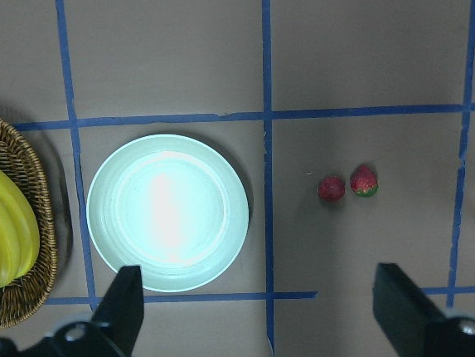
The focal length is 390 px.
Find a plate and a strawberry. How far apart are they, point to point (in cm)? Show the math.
Plate: at (168, 207), depth ≈ 48.7 cm
Strawberry: at (364, 181), depth ≈ 45.6 cm
Difference in the image plane ≈ 23.7 cm
Depth difference = 48.7 − 45.6 = 3.1 cm
Total distance = √(difference in the image plane² + depth difference²) = √(23.7² + 3.1²) = 23.9 cm
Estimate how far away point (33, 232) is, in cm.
46.5
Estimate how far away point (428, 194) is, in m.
0.486
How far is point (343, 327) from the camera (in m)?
0.524
